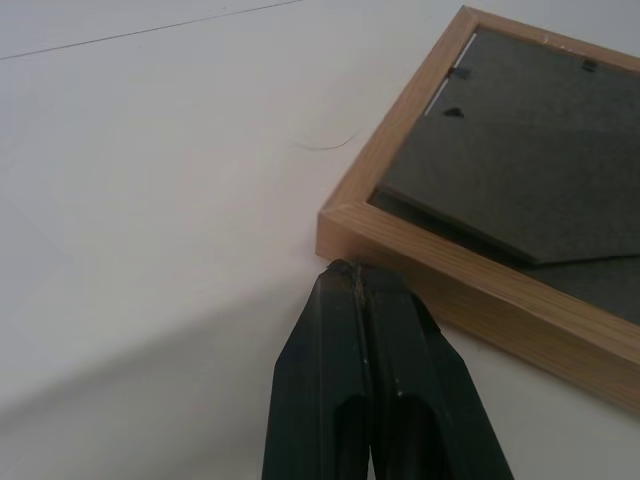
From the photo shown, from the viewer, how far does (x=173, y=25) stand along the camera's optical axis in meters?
0.180

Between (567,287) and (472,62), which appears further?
(472,62)

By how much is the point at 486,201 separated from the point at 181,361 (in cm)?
8.3

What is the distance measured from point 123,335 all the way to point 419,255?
0.076 metres

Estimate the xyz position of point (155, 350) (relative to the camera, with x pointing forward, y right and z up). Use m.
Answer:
(0.098, -0.041, -0.027)

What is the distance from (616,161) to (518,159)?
30mm

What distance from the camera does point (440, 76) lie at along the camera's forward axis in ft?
0.415

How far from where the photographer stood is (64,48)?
0.167m

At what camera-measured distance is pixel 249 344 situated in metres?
0.099

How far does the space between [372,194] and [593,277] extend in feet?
0.175

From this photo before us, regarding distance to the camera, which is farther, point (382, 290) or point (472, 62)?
point (472, 62)

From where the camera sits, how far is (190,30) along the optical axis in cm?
17.8

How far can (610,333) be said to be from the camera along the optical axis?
82mm

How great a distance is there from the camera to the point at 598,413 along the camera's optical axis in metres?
0.099

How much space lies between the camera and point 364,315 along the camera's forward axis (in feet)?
0.241

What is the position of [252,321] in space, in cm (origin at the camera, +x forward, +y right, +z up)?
(10.2, -1.8, -2.1)

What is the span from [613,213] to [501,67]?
0.065m

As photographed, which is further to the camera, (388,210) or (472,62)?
(472,62)

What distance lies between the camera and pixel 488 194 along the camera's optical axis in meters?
0.094

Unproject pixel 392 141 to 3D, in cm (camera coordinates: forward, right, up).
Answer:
(10.6, 1.9, 2.7)

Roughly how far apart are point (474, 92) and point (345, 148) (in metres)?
0.045
